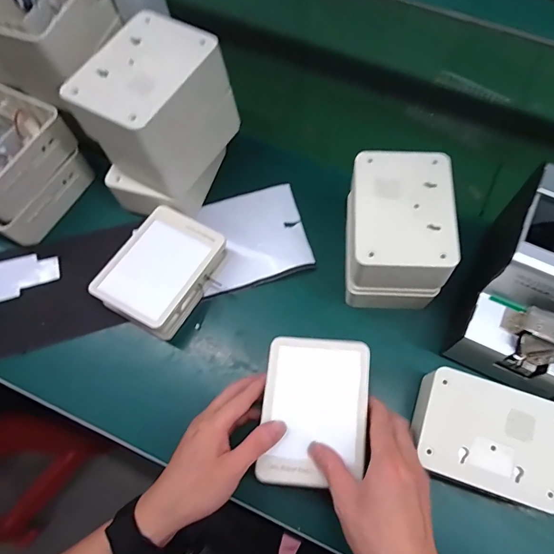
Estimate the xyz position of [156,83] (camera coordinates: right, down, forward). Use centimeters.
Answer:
(-11.4, -18.6, 40.2)

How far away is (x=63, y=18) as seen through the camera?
0.42m

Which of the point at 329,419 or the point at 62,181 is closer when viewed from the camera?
the point at 329,419

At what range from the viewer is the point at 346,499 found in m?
0.29

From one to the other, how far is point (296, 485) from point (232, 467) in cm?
6.2

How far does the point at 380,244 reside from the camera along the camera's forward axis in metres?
0.37

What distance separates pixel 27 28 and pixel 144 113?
162mm

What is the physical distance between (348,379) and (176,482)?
0.18m

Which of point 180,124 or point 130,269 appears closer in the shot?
point 180,124

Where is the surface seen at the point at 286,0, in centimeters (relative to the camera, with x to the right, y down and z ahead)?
(2.5, -50.9, 75.2)

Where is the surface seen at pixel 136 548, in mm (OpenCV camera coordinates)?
(-113, 222, 304)

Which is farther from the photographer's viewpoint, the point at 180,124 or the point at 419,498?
the point at 180,124

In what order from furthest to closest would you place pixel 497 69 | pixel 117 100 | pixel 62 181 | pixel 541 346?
1. pixel 497 69
2. pixel 62 181
3. pixel 117 100
4. pixel 541 346

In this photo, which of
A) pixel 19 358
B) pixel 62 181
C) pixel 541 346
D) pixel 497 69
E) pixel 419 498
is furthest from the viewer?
pixel 497 69

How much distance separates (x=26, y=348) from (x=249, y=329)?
261mm

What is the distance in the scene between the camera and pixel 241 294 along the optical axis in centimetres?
48.1

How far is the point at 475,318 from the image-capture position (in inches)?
14.21

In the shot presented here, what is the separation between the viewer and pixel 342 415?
1.163ft

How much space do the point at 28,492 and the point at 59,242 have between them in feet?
2.43

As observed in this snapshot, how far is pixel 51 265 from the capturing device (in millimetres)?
523

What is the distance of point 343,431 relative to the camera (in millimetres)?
349

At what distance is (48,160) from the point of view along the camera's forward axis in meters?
0.51

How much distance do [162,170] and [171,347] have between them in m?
0.20
